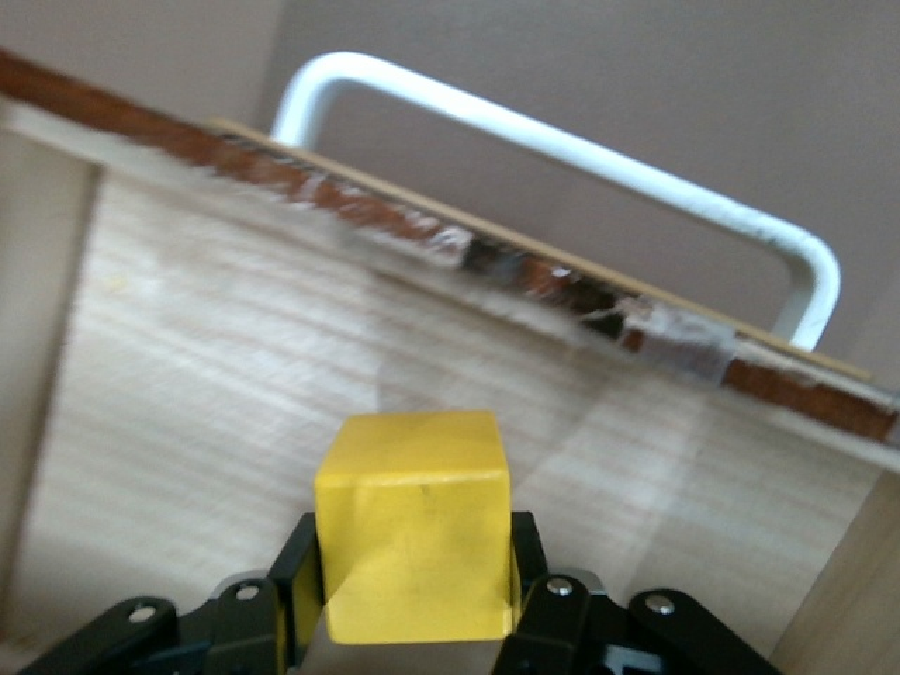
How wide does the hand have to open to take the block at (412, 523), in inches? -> around 1.9 inches
